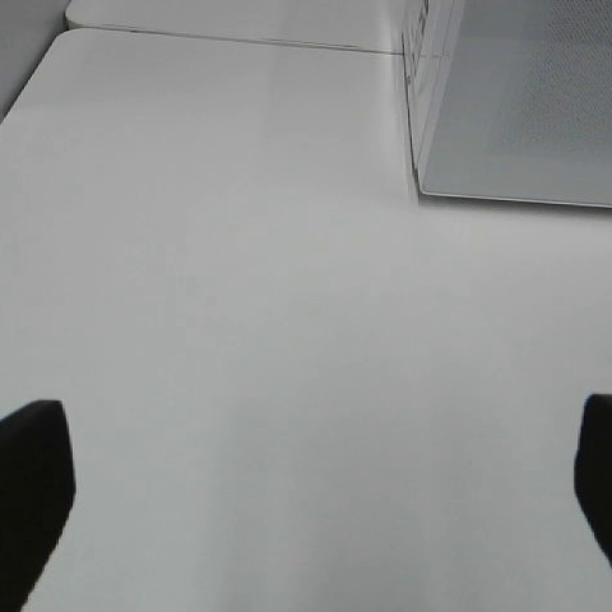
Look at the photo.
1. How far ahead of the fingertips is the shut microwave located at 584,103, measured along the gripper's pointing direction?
Still 360 mm.
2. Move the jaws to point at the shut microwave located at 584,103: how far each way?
Correction is 188 mm right and 28 mm up.
